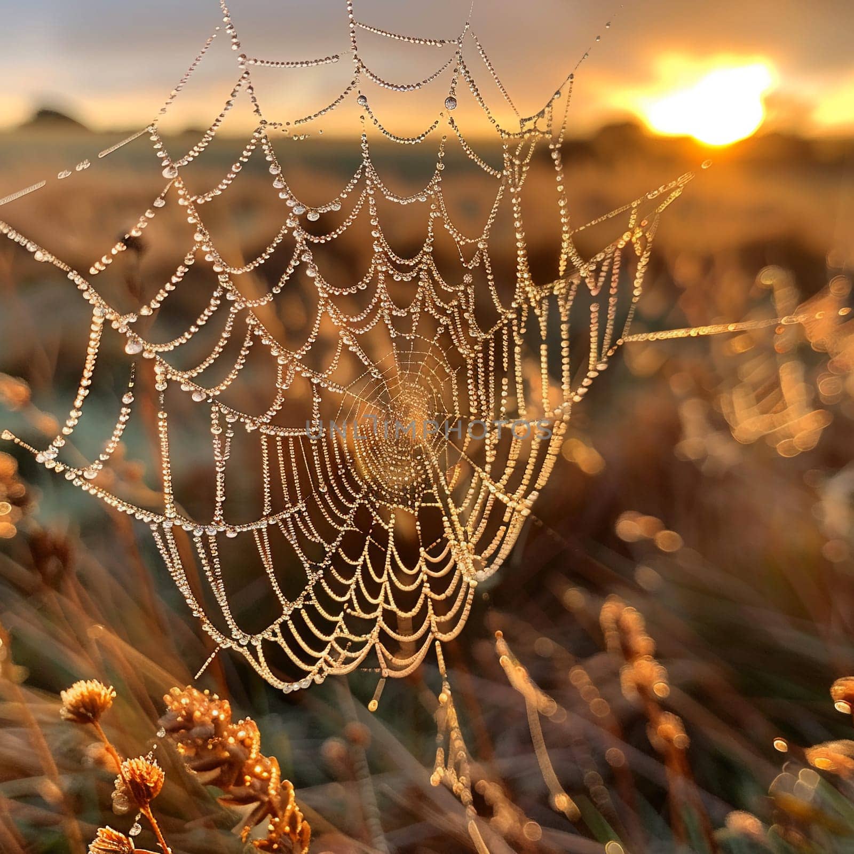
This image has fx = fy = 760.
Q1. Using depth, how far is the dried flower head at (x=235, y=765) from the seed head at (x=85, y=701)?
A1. Roughly 4.0 centimetres

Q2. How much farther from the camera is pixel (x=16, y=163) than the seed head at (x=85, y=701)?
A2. Roughly 6.9 centimetres

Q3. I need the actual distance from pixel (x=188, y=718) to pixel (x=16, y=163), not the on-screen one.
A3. Roughly 19.0 centimetres

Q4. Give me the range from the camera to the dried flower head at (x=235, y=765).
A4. Roughly 18.0 centimetres

